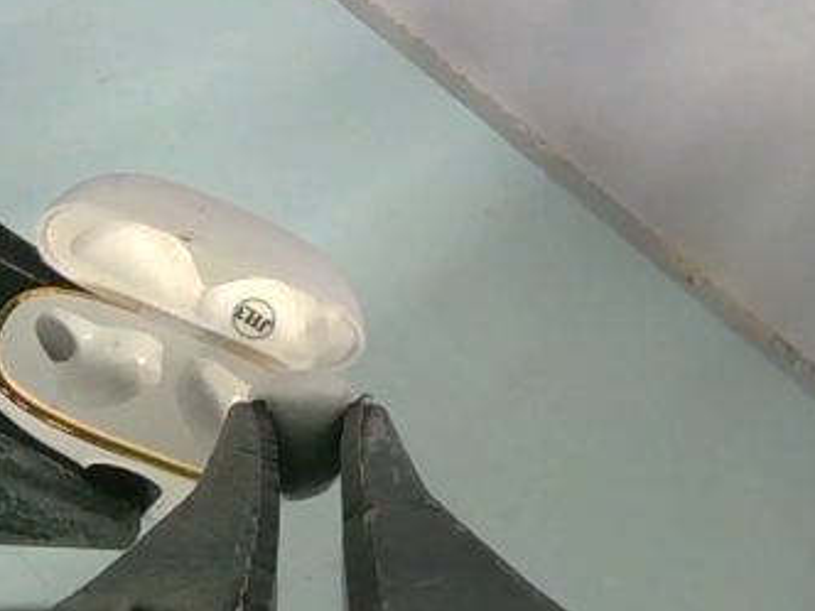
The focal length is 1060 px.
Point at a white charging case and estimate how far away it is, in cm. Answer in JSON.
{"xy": [207, 307], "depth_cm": 16.2}
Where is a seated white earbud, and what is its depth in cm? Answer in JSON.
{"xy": [106, 357], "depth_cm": 15.6}
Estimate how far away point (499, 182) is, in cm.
66.9
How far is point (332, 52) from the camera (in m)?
0.704
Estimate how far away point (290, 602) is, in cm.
50.6
